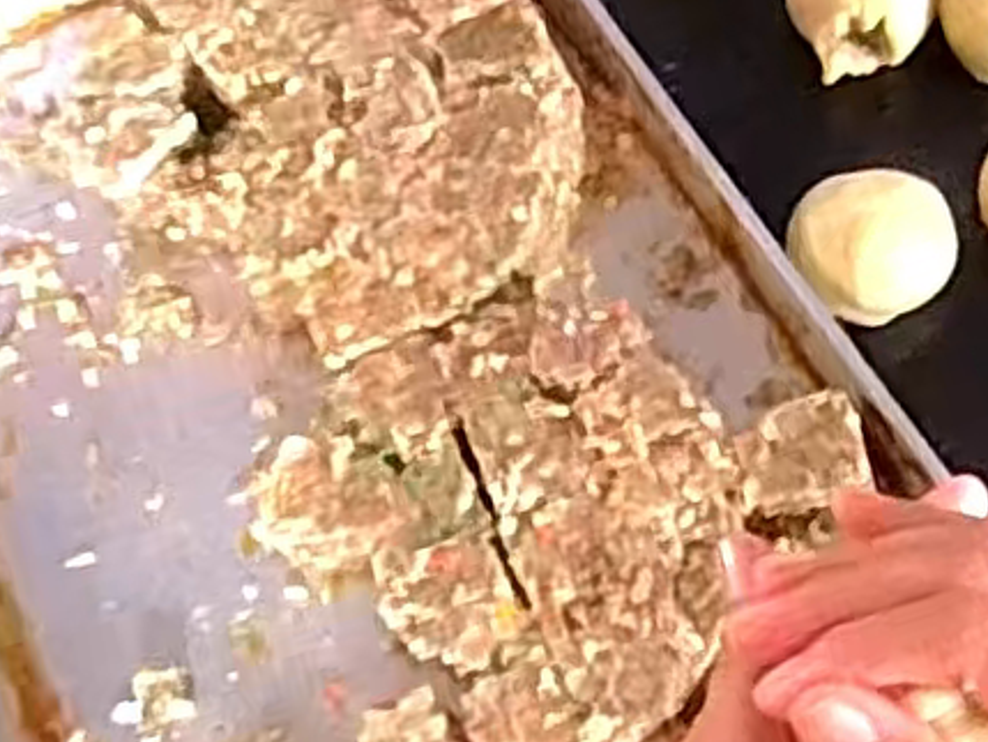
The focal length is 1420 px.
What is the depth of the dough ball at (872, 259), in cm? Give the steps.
Endpoints: (786, 248), (959, 248)
Actual span ≈ 8.3 cm
Span in pixels = 959 - 786 = 173 px
Distance from the camera = focal length * actual span / span in pixels = 1420 * 8.3 / 173 = 68.1 cm
